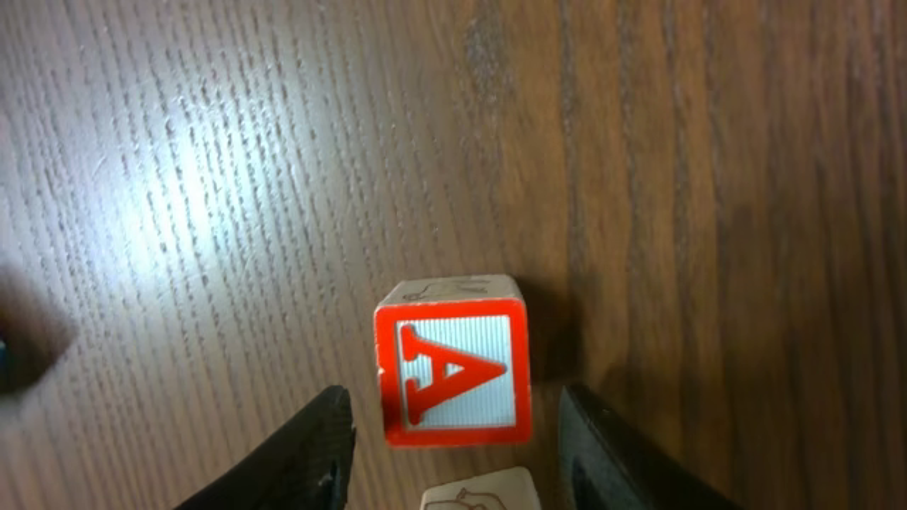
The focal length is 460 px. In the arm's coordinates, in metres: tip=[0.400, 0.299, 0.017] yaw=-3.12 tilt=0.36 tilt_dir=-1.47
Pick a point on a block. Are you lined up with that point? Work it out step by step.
Block: at (451, 337)
Spot straight below the gripper: (448, 421)
Error right in the image ≈ 0.001 m
Error up in the image ≈ 0.020 m
Image right, in the arm's axes = (cos(yaw), sin(yaw)) = (cos(-3.12), sin(-3.12)) = (-1.000, -0.022)
Image up, in the arm's axes = (-sin(yaw), cos(yaw)) = (0.022, -1.000)
Move = error right × image right + error up × image up = 0.001 × (-1.000, -0.022) + 0.020 × (0.022, -1.000) = (-0.001, -0.020) m
Goal = tip + move = (0.400, 0.299) + (-0.001, -0.020) = (0.399, 0.279) m
Distance to move = √((-0.001)² + (-0.020)²) = 0.02002 m
Lined up (within 0.02 m)? 0.02002 ≥ 0.02, so no
